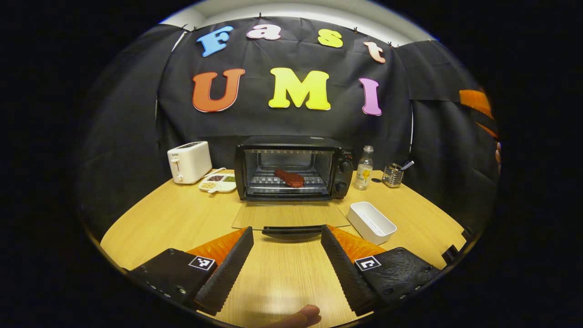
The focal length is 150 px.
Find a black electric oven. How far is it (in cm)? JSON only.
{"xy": [306, 161], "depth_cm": 62.6}
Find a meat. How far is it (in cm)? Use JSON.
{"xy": [294, 179], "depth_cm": 44.6}
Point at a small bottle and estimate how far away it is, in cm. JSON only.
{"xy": [365, 163], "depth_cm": 47.9}
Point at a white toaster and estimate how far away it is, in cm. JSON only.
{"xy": [189, 156], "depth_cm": 44.6}
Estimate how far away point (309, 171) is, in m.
0.57
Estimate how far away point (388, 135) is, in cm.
77.9
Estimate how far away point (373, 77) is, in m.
0.67
